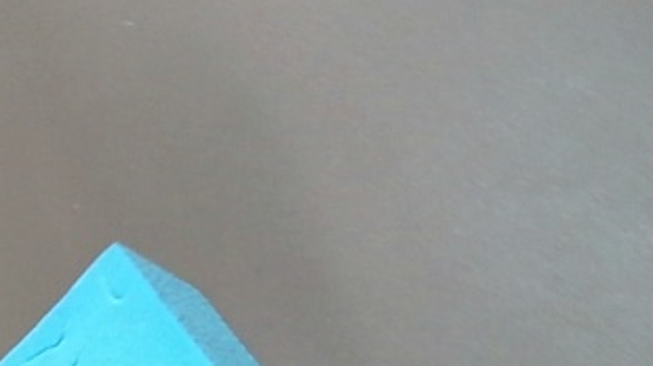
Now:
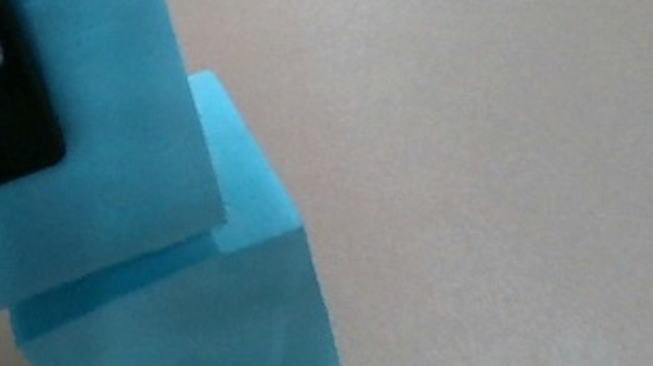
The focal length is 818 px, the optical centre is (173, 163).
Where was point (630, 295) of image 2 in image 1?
[490, 283]
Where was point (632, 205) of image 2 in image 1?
[477, 197]
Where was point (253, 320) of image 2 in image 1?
out of view
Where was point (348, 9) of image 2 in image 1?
[211, 51]
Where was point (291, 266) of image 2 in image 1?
out of view
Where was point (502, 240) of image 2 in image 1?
[388, 258]
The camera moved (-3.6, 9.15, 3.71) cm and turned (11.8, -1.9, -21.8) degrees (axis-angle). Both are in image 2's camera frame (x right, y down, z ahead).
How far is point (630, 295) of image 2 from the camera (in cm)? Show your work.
Same point in image 1: (490, 283)
Lens distortion: small
Without the rotation = (490, 283) rotated by (-11.8, 1.9, 21.8) degrees = (438, 589)
Disparity in y = 589 - 295 = 294 px
Pixels from centre = 589 - 163 = 426 px
Depth = (focal length * move down - pixels from centre * move ahead) / disparity = (818 * 9.15 - 426 * 3.71) / 294 = (7484.7 - 1580.46) / 294 = 5904.24 / 294 = 20.1 cm
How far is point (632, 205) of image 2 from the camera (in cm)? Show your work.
Same point in image 1: (477, 197)
Lens distortion: small
Without the rotation = (477, 197) rotated by (-11.8, 1.9, 21.8) degrees = (453, 492)
Disparity in y = 492 - 205 = 287 px
Pixels from centre = 492 - 163 = 329 px
Depth = (focal length * move down - pixels from centre * move ahead) / disparity = (818 * 9.15 - 329 * 3.71) / 287 = (7484.7 - 1220.59) / 287 = 6264.11 / 287 = 21.8 cm
